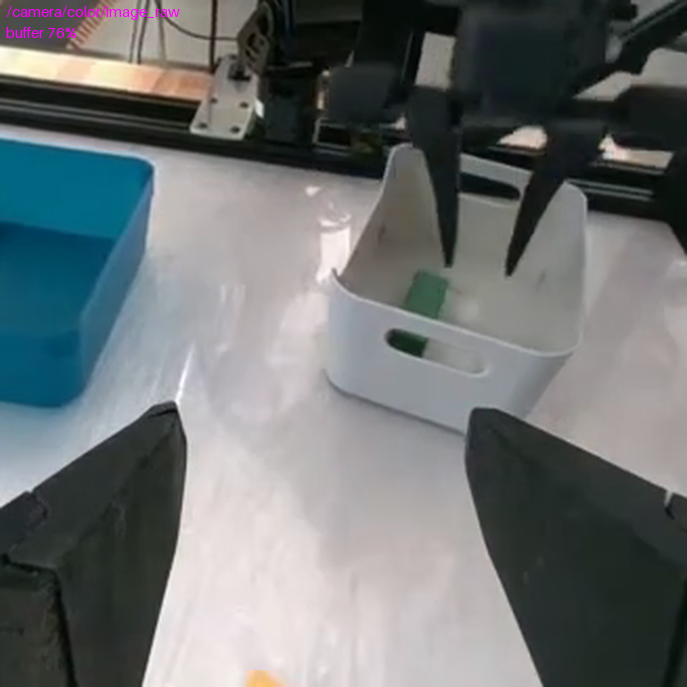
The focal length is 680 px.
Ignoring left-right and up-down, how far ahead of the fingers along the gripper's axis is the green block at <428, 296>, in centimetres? 36.0
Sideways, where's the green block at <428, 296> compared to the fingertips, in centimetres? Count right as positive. 10.2
